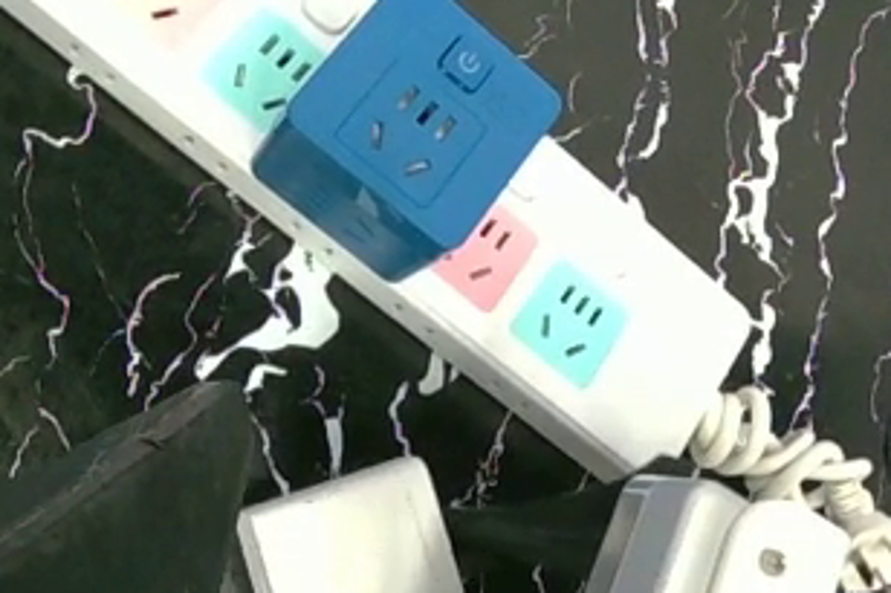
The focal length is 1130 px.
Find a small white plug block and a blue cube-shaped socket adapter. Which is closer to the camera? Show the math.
Small white plug block: at (351, 562), depth ≈ 33.7 cm
Blue cube-shaped socket adapter: at (415, 125), depth ≈ 30.4 cm
Comparison: 30.4 < 33.7
Closer: blue cube-shaped socket adapter
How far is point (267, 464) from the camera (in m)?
0.36
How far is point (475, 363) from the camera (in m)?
0.37
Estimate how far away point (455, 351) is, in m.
0.38
